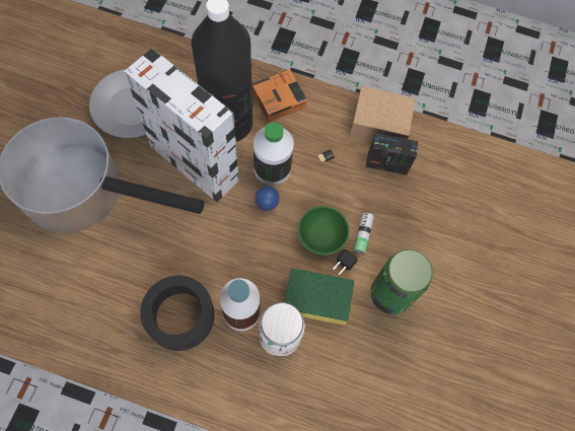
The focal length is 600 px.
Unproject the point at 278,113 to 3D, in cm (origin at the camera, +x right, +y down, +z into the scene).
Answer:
(-1.7, -18.7, 109.2)

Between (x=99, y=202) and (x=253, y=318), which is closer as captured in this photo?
(x=253, y=318)

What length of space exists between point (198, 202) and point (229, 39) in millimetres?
244

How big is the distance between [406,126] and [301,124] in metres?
0.19

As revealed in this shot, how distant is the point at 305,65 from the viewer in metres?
2.08

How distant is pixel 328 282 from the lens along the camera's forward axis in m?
0.96

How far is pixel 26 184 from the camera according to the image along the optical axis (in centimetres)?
103.8

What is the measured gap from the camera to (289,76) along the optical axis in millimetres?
1113

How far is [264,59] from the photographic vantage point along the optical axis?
6.829 ft

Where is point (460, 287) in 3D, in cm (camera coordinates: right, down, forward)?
(29.4, 12.2, 100.5)

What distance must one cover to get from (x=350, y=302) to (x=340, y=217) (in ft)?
0.50

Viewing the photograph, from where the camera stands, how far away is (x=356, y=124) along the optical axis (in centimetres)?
105.1

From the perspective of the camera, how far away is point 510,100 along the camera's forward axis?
2.06 m

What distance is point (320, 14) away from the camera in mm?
2163

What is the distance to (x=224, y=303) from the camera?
864 mm

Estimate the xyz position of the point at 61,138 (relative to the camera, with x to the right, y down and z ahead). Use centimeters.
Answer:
(-39.0, -13.3, 103.8)

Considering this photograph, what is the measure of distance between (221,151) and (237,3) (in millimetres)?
1428

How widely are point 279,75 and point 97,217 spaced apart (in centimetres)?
41.5

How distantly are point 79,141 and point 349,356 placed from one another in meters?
0.59
